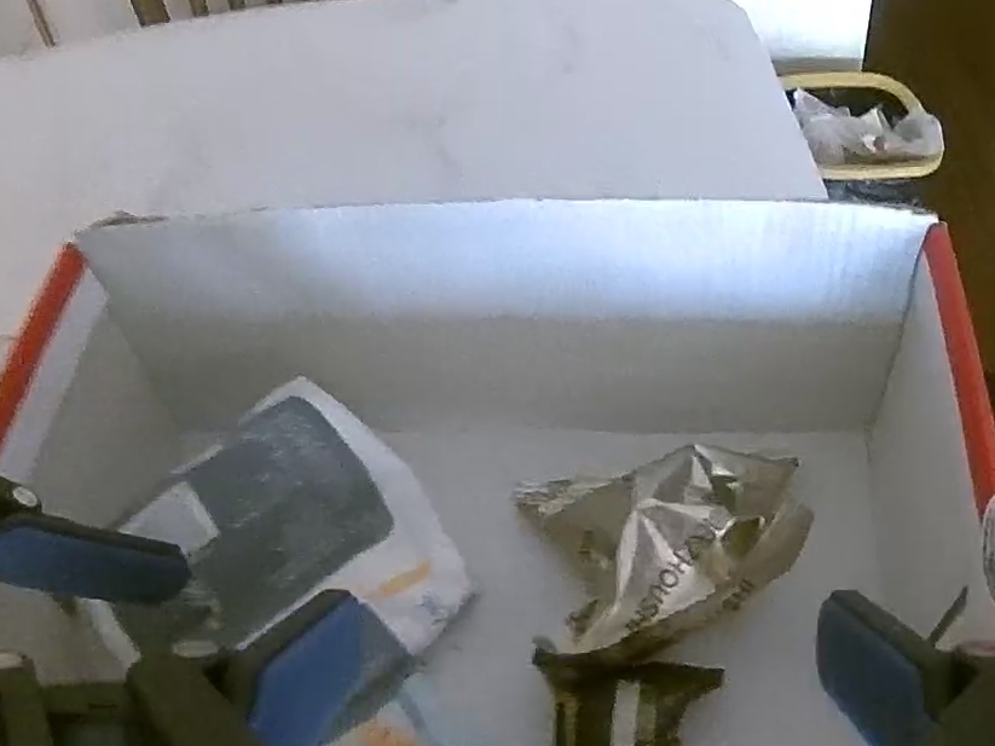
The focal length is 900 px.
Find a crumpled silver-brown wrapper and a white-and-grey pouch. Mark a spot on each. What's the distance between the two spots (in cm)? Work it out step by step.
Crumpled silver-brown wrapper: at (676, 538), depth ≈ 25.7 cm
White-and-grey pouch: at (301, 502), depth ≈ 26.5 cm
Gap across the image ≈ 11.3 cm
Depth gap = 26.5 - 25.7 = 0.8 cm
Straight-line distance = sqrt(gap across the image^2 + depth gap^2) = sqrt(11.3^2 + 0.8^2) = 11.3 cm
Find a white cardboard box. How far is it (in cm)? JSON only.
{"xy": [495, 284], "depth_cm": 27.6}
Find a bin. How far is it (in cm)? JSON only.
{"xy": [869, 127], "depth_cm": 118.9}
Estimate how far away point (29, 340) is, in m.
0.241
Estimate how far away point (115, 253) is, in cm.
26.5
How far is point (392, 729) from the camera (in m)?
0.255
